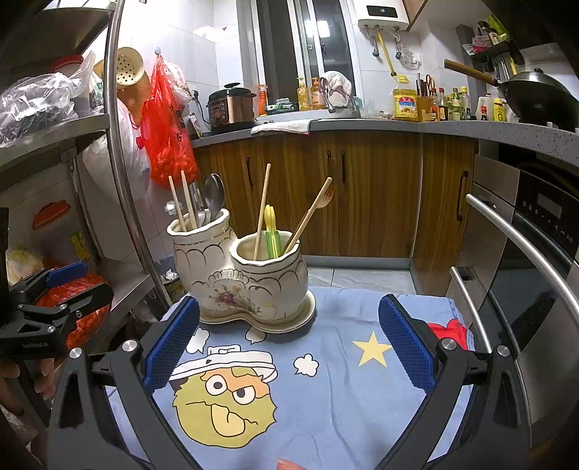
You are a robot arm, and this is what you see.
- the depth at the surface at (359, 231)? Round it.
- 109 cm
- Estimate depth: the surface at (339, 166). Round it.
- 96 cm
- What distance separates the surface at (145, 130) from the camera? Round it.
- 67 cm
